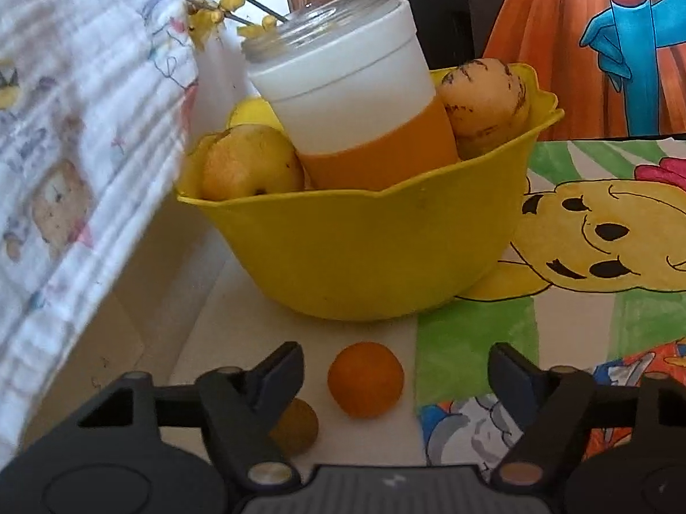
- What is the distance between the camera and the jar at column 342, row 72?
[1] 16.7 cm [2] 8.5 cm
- 1
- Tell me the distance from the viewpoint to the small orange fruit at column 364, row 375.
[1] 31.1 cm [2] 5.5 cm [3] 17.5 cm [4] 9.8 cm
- 3
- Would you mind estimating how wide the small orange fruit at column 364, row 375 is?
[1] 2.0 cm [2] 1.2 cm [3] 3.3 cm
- 3
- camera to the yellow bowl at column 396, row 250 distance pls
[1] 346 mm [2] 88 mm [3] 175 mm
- 3
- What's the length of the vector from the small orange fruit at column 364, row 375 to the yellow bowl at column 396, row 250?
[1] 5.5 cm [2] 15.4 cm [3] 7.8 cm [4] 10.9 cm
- 1
